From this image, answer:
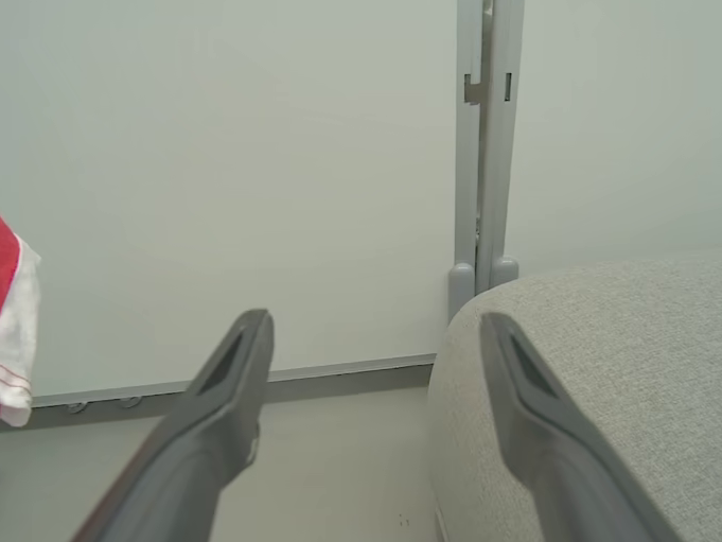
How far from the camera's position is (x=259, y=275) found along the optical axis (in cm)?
75.3

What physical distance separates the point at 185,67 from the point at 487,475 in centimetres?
56.3

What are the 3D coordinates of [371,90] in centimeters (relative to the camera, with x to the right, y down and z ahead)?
(1.4, -22.9, 66.7)

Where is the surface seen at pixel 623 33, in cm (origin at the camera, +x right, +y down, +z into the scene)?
(33.6, -30.4, 66.5)

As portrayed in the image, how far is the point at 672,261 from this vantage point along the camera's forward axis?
478 millimetres

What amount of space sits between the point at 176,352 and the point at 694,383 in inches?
26.82

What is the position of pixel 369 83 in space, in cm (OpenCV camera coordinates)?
(1.1, -23.7, 66.3)

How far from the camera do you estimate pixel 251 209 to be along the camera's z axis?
28.11 inches

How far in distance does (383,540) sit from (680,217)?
2.067ft

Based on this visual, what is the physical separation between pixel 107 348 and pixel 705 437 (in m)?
0.756

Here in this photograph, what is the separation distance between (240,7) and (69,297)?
1.509 ft

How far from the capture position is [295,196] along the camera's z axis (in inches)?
28.05

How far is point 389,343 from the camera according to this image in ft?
2.700

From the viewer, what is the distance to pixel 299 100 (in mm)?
662

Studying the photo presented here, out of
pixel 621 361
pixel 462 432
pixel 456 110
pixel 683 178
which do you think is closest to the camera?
pixel 621 361

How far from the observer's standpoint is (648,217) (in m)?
0.777

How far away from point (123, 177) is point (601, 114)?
64.3 cm

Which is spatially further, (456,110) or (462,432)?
(456,110)

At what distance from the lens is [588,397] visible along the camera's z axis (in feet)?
1.118

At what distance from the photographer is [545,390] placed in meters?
0.089

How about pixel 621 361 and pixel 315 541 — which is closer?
pixel 621 361

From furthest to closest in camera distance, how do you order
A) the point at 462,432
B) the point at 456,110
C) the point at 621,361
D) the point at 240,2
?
1. the point at 456,110
2. the point at 240,2
3. the point at 462,432
4. the point at 621,361

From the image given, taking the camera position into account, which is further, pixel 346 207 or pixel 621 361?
pixel 346 207
